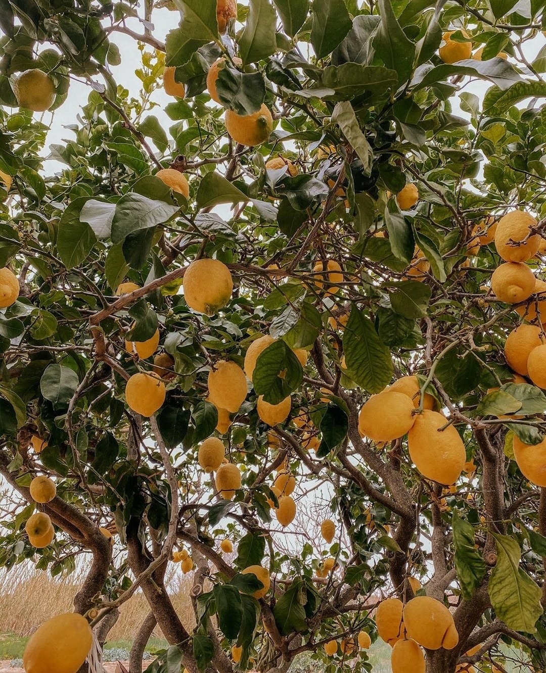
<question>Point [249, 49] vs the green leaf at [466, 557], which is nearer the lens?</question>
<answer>Point [249, 49].</answer>
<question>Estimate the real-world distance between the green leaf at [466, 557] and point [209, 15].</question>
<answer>24.1 inches.</answer>
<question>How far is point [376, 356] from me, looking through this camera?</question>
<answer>30.9 inches.</answer>
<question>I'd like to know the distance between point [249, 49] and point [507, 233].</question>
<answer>18.0 inches.</answer>
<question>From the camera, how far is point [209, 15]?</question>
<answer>20.0 inches.</answer>
